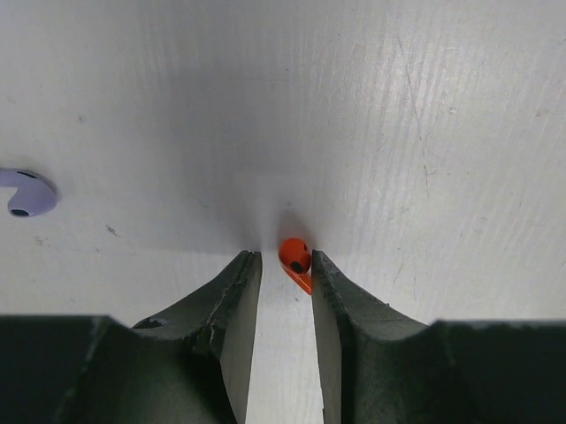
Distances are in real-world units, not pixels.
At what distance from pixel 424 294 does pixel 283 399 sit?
0.107 m

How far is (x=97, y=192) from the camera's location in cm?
14.1

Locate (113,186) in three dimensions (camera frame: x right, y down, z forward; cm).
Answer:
(-6.9, -1.2, 14.0)

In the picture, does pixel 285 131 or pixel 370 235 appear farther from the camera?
pixel 370 235

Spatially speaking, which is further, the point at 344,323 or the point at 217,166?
the point at 217,166

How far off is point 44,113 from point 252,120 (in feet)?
0.252

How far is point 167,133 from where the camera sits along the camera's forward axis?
0.423ft

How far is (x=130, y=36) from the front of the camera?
4.47 inches

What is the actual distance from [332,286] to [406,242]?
6.4 cm

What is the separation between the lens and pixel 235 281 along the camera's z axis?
0.104 m

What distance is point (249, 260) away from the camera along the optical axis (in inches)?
5.03

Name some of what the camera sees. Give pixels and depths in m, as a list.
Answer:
- table (398, 106): 0.122 m

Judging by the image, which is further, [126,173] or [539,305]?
[539,305]

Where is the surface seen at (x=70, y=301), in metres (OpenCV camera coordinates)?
(-0.106, 0.043, 0.171)

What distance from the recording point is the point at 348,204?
0.464ft

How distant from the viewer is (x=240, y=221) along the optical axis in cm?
14.6

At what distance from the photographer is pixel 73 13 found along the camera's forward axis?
0.111 meters

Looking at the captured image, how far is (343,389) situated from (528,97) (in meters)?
0.120
